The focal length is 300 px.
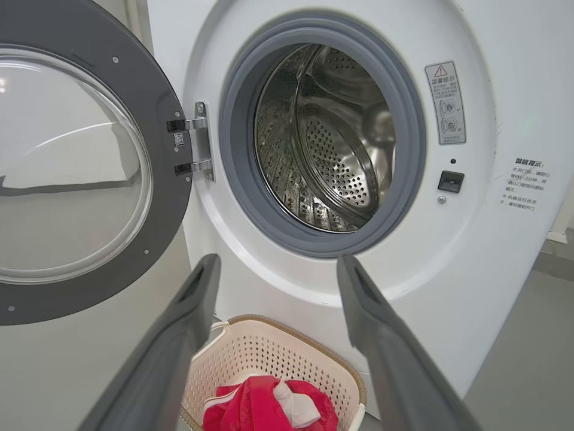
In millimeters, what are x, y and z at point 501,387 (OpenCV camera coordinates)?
(462, 369, 613)

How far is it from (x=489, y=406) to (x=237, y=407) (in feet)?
1.69

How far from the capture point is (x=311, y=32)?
0.38 metres

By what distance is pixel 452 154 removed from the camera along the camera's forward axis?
33.6cm

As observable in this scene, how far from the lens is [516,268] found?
31.7 centimetres

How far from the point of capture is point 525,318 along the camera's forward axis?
80.5 cm

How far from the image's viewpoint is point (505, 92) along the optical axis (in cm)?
27.9

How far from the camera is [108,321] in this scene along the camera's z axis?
75.6 centimetres

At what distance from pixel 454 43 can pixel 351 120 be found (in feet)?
1.54

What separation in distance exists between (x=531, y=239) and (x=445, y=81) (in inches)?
7.17

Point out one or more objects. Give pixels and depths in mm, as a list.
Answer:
- basket (270, 353): 601 mm

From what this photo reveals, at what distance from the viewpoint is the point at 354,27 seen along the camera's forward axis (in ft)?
1.15

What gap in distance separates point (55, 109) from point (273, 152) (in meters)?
0.49

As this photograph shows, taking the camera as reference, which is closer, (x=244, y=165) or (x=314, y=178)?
(x=244, y=165)

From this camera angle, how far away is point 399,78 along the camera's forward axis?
33.8 centimetres

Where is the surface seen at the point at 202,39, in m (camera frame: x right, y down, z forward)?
(-0.134, -0.275, 0.469)

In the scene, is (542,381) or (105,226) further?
(542,381)

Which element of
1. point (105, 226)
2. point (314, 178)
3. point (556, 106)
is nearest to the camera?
point (556, 106)
